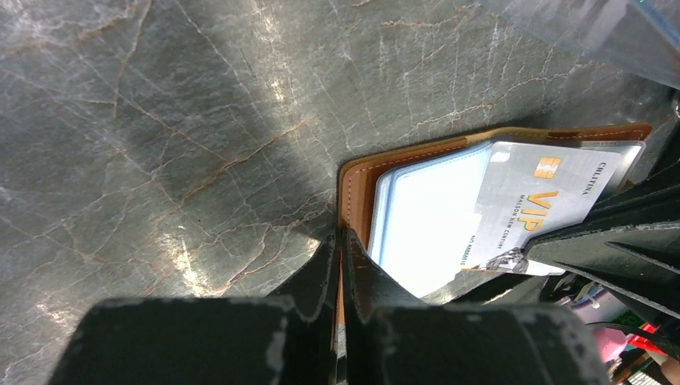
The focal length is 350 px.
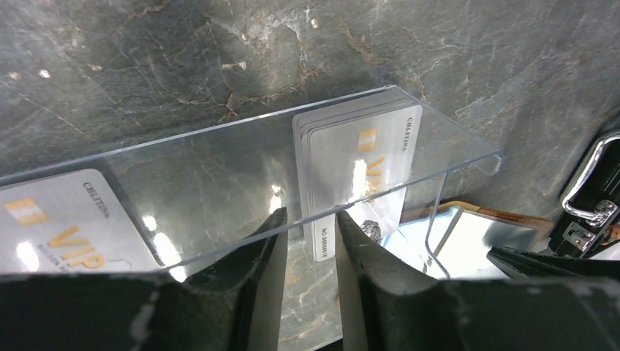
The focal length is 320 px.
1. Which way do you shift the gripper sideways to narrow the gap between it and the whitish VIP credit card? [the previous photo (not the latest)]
right
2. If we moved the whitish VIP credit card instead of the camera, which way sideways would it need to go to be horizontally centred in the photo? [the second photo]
right
